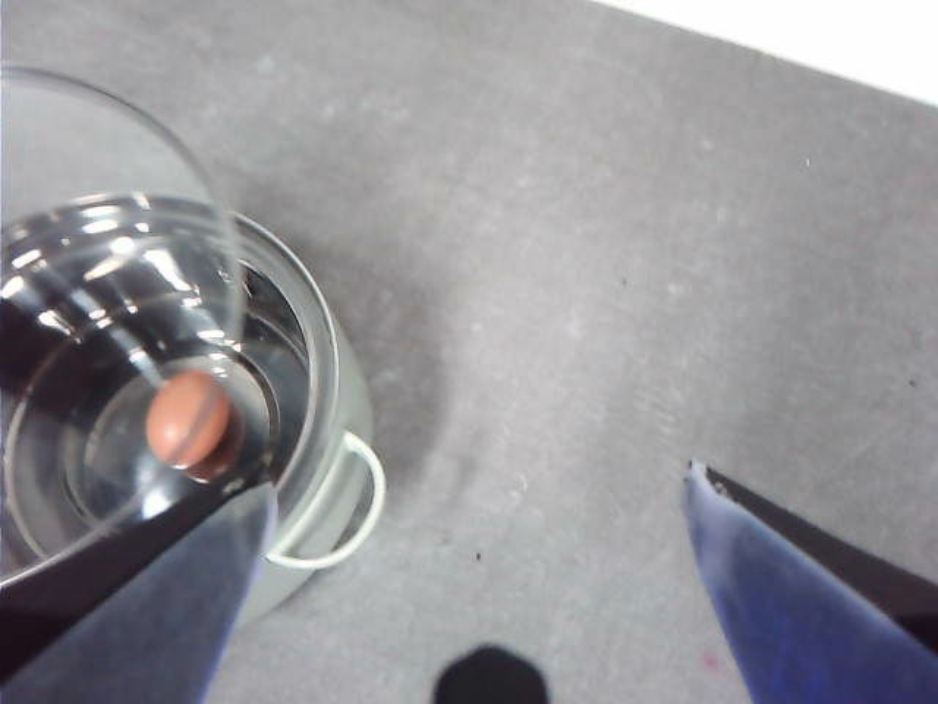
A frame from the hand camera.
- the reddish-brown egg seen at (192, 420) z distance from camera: 38.5 cm
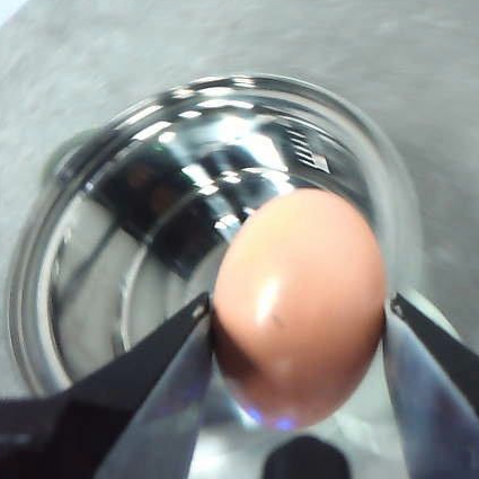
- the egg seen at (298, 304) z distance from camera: 10.6 cm
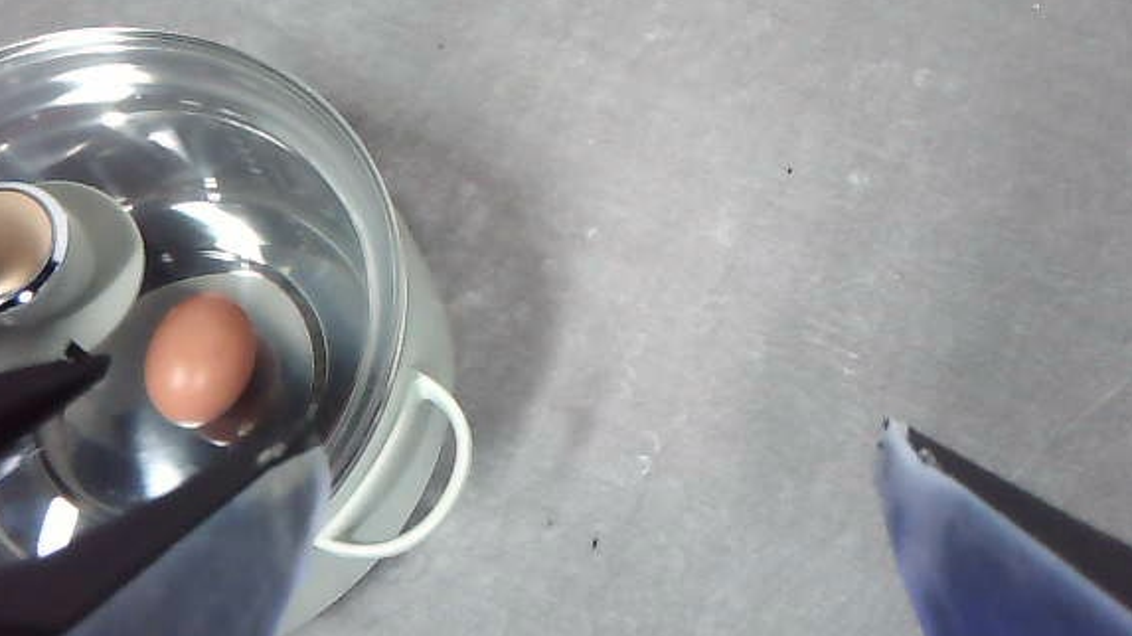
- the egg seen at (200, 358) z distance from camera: 38.3 cm
